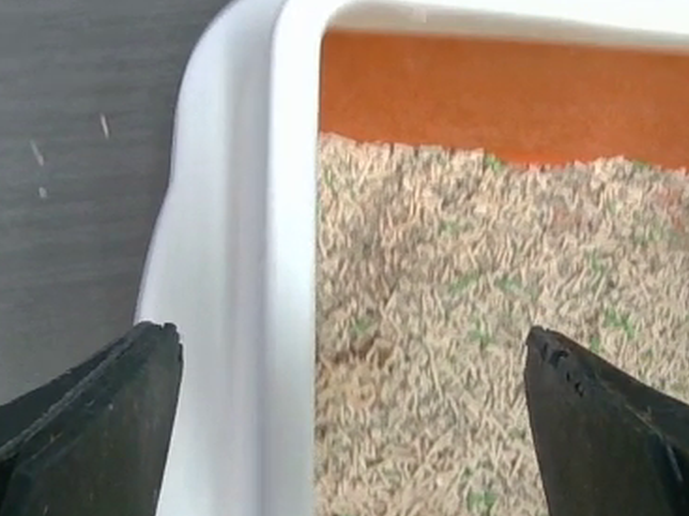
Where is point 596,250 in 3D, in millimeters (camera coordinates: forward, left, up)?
(358, -123, 4)

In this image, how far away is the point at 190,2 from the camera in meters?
0.342

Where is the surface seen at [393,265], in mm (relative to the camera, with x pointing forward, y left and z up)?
(331, -22, -3)

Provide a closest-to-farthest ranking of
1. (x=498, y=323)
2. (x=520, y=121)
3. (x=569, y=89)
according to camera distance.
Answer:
(x=569, y=89) → (x=520, y=121) → (x=498, y=323)

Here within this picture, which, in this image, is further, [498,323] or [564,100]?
[498,323]

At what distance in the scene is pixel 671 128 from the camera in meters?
0.326

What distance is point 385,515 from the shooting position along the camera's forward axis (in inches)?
12.22

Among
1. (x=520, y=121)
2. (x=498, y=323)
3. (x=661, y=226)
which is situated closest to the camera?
(x=520, y=121)

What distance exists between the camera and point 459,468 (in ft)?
1.061

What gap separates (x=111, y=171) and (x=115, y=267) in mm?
42

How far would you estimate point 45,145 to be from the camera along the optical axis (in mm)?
324

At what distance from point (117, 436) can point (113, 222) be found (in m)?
0.230

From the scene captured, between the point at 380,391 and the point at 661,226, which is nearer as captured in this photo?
the point at 380,391

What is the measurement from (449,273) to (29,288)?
183 millimetres

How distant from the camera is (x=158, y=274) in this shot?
224mm

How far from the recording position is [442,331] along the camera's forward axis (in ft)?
1.083

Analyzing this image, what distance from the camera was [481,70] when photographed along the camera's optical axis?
268 mm

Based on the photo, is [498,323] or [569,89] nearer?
[569,89]

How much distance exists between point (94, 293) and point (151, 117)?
8.2 centimetres

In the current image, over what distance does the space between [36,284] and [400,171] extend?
0.547 ft

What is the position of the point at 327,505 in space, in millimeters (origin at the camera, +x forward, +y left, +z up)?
(303, 7, -102)

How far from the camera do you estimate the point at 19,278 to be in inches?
12.43

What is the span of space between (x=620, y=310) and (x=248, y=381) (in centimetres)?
22.9
